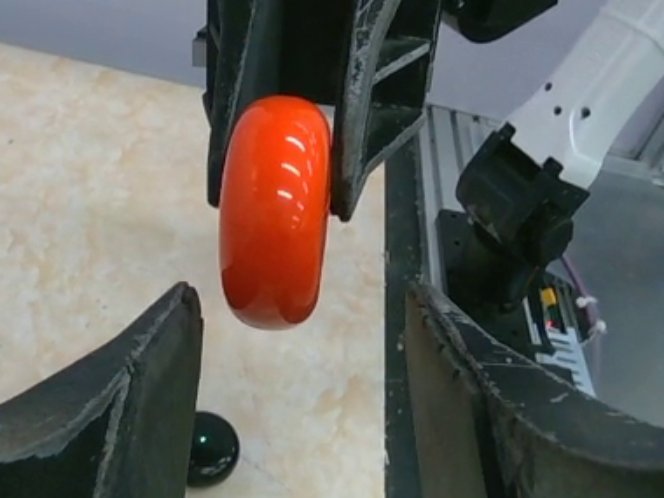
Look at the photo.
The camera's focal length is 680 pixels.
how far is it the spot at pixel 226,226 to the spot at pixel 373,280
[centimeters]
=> 47.3cm.
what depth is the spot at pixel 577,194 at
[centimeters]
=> 50.2cm.
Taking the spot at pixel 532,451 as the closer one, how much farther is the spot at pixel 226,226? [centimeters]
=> 5.7cm.
